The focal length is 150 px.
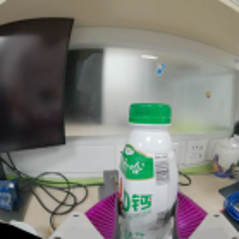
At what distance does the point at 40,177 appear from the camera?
39.3 cm

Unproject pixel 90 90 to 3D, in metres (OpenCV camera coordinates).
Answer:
(-0.082, -0.080, 0.404)

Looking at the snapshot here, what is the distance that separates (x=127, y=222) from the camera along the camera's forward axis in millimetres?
104

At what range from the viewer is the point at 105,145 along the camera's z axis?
408mm

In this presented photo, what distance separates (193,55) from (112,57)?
0.840 feet

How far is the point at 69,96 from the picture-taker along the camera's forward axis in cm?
39.8

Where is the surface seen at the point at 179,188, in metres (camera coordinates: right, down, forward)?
(0.173, 0.204, 0.387)

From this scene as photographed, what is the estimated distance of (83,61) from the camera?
38.7 centimetres

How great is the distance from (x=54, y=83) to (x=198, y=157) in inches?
19.21

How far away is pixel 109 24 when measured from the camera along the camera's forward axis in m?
0.353

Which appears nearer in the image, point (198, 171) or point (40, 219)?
point (40, 219)

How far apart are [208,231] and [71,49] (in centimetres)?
45.4

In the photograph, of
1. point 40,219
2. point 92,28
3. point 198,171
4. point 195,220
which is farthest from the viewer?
point 198,171

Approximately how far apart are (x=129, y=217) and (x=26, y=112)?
31.0 cm

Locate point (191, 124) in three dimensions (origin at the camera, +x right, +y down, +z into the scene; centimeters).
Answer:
(24.0, 1.5, 46.3)

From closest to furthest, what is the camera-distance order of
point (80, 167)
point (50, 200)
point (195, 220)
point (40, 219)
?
point (195, 220), point (40, 219), point (50, 200), point (80, 167)

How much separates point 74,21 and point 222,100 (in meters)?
0.560

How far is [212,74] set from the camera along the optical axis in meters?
0.446

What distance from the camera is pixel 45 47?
285 mm

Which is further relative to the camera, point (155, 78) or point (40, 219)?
point (155, 78)

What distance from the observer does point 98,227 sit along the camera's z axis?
77mm

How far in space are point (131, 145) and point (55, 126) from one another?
0.902ft

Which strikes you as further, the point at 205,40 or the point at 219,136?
the point at 219,136
